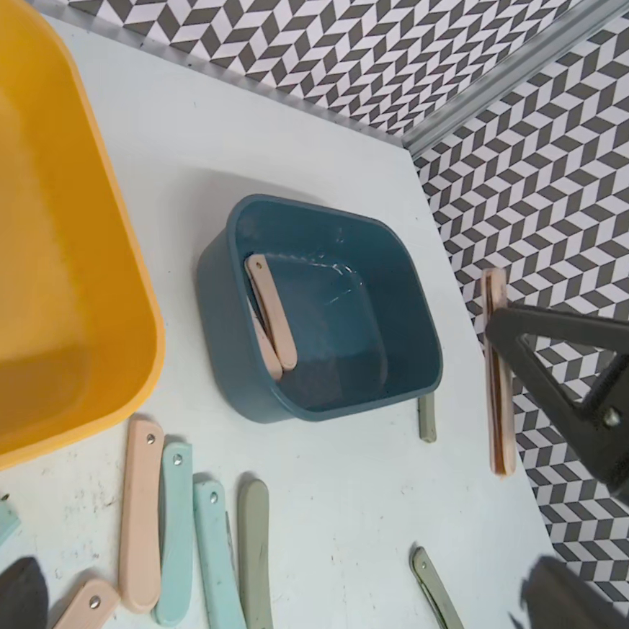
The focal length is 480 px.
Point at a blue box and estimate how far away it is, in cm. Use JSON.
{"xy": [346, 278], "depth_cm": 51.8}
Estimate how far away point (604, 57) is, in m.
0.629
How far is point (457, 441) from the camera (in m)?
0.570
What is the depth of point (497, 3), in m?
0.577
